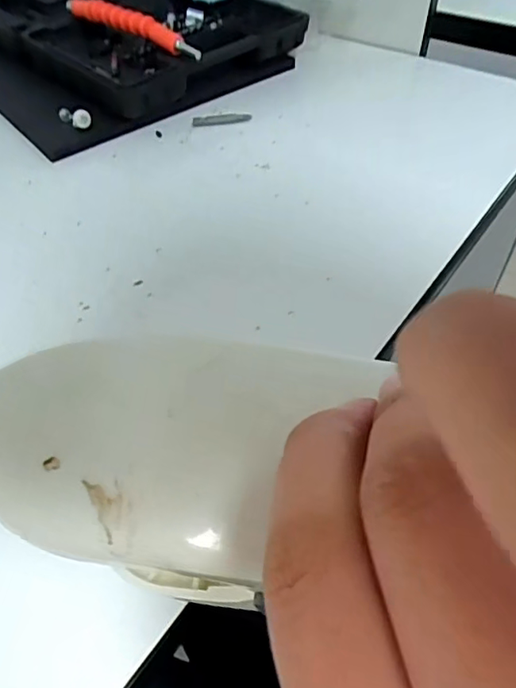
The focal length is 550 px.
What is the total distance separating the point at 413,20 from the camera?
56.7cm

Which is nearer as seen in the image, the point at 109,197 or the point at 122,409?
the point at 122,409

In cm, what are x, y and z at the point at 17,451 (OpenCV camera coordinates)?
(-4.9, 2.2, 10.9)

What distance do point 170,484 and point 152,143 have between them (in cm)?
38.7

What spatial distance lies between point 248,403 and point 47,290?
24.4 centimetres

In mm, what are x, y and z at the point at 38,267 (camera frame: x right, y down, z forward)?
(-137, -48, 334)

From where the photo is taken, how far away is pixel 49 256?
0.339 metres

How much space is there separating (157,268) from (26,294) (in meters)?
0.080

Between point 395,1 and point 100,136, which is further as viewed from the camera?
point 395,1

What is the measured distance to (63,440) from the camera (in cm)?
11.1

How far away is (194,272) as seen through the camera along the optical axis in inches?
13.33

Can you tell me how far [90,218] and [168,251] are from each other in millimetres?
68

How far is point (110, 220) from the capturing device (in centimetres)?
36.9

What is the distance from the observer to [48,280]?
1.076ft

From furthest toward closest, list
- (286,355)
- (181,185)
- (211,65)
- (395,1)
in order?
(395,1), (211,65), (181,185), (286,355)

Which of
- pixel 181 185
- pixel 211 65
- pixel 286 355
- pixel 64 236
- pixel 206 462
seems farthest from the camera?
pixel 211 65

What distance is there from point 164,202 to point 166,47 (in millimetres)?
162

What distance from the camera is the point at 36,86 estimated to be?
1.622 ft

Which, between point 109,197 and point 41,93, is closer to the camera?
point 109,197

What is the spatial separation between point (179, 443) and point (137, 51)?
0.455m

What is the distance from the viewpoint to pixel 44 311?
31.2 centimetres

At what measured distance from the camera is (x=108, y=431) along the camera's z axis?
112 millimetres

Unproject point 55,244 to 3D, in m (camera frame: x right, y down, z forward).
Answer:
(-0.130, -0.064, 0.348)
